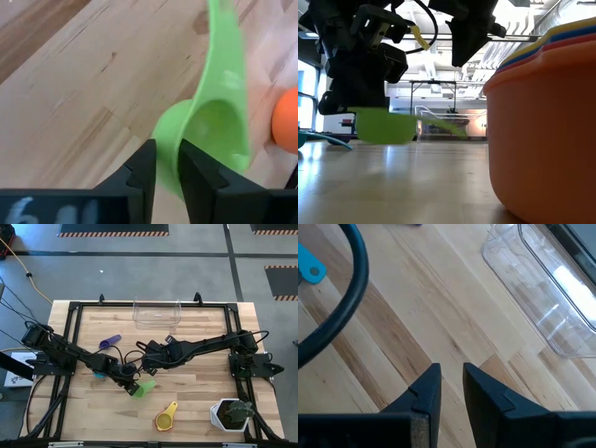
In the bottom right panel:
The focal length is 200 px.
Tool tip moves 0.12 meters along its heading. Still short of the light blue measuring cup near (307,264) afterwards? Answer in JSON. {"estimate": true}
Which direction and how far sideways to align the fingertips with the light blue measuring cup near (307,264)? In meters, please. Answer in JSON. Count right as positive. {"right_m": -0.171}
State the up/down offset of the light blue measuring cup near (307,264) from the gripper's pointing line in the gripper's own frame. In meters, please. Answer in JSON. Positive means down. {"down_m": -0.052}
